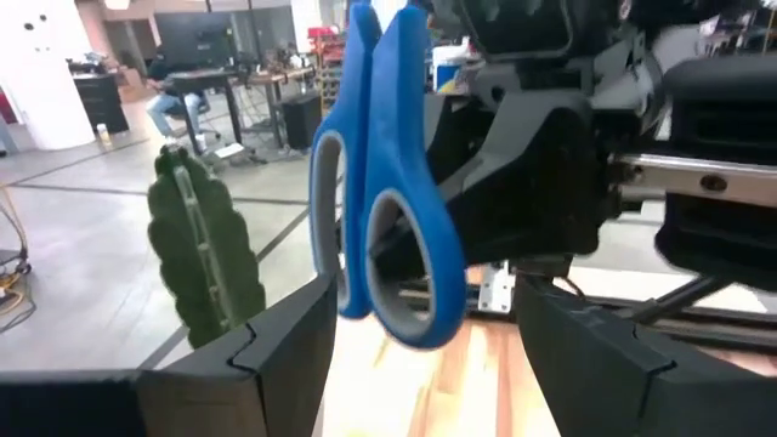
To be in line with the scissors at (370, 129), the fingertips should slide 16 mm to the left.
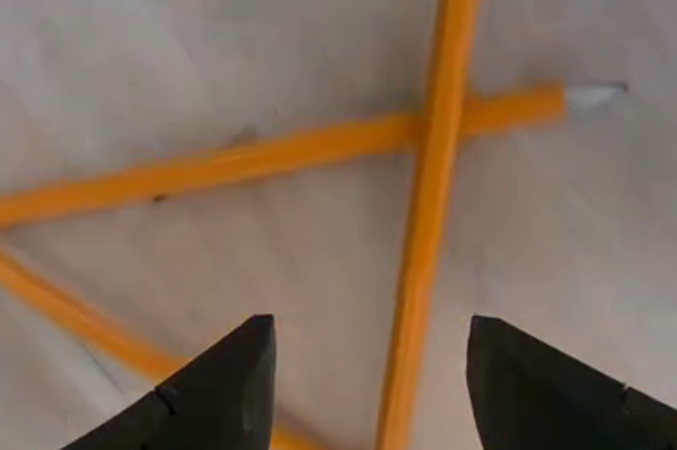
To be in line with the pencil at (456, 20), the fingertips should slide 14 mm to the right.
